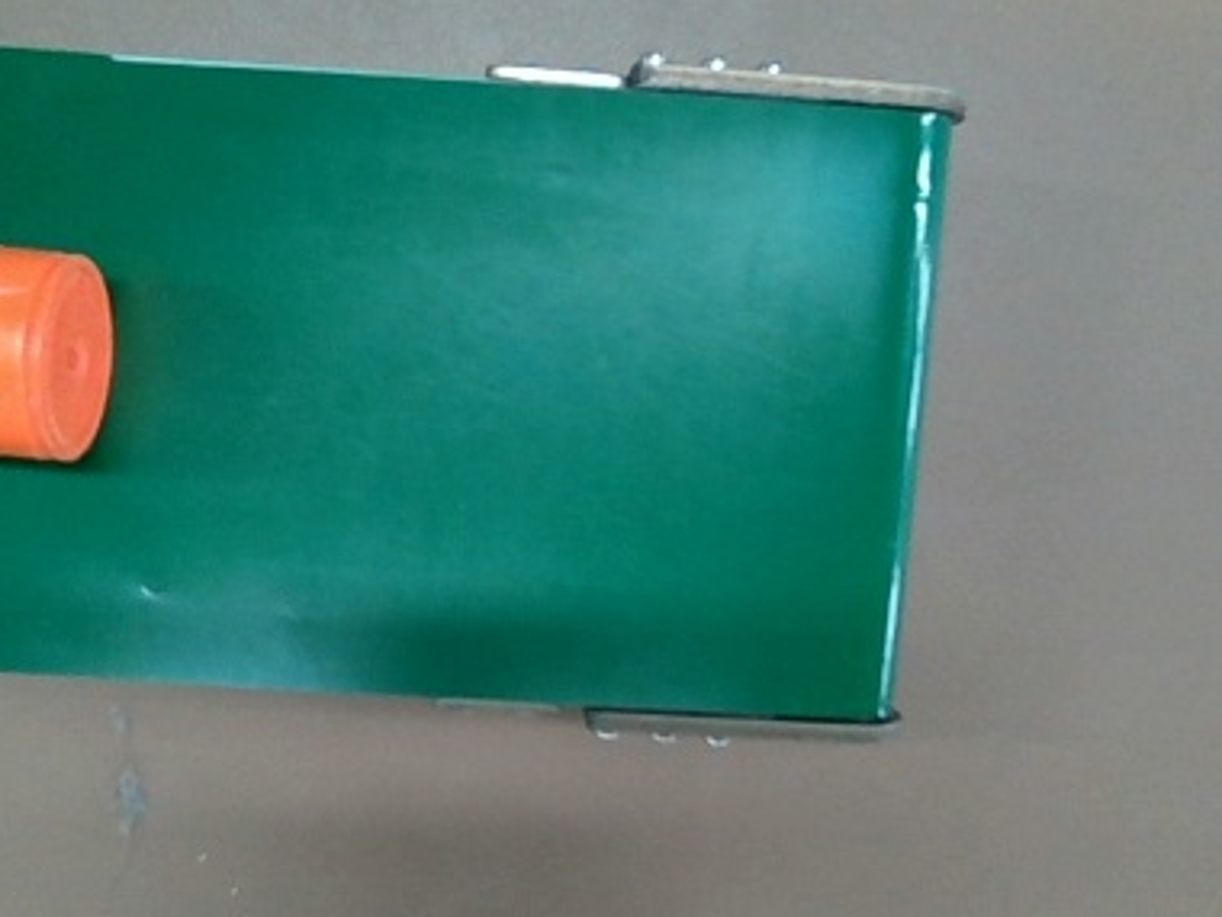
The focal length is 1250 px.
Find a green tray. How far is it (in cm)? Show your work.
Position in the image: (519, 387)
Edges: (189, 679), (226, 69)
Apparent span = sqrt((226 - 189)**2 + (679 - 69)**2) = 611 px
True span ~ 14.5 cm
Depth = focal length * true span / apparent span = 1250 * 14.5 / 611 = 29.7 cm
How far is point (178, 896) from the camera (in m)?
0.39
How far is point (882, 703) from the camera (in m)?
0.32
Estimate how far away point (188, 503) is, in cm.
30.0
